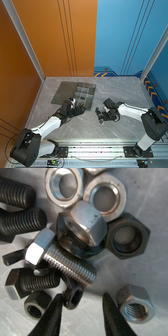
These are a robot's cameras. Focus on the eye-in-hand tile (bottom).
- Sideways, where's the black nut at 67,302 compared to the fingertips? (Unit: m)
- 0.01 m left.
